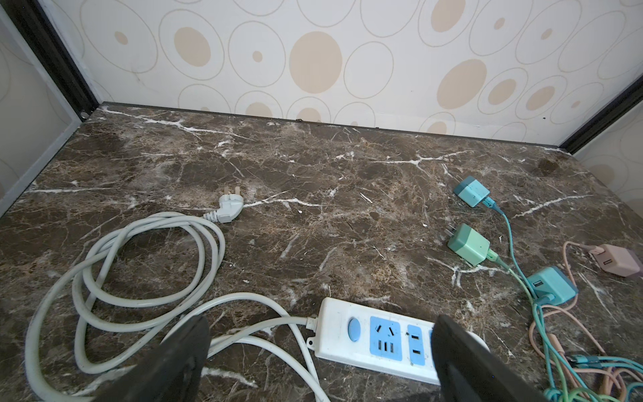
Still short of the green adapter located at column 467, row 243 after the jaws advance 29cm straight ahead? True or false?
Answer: False.
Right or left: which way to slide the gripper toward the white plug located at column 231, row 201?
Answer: Left.
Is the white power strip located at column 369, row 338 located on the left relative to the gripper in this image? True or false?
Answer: False.
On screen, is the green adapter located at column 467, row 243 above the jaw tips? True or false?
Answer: True.
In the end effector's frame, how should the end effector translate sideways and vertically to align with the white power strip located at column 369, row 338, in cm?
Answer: Right by 5.4cm; down by 13.4cm.
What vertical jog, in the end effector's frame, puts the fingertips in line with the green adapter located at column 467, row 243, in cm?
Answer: Down by 11.2cm.
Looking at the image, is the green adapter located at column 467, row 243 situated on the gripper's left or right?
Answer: Right.
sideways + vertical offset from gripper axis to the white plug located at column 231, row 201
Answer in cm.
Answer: Left by 11.5cm; down by 5.0cm.
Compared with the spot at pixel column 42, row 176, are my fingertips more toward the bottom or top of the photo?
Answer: Bottom.
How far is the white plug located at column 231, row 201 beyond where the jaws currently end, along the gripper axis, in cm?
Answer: About 21.3cm.
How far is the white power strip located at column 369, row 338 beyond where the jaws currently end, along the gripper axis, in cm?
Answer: About 8.6cm.
